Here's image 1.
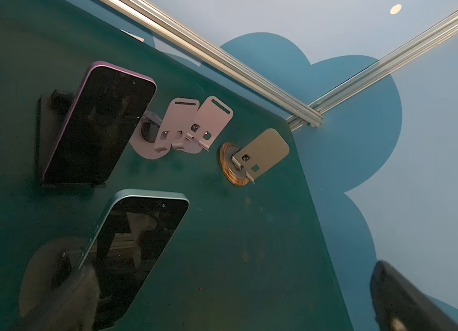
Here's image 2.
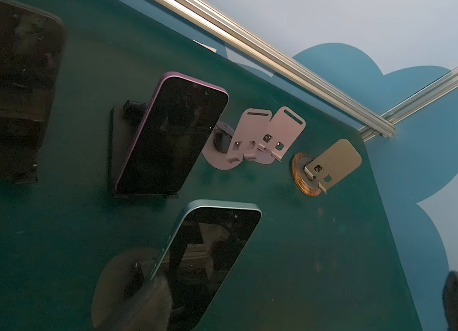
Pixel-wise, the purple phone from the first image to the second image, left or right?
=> Right.
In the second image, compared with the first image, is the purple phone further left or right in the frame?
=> Right.
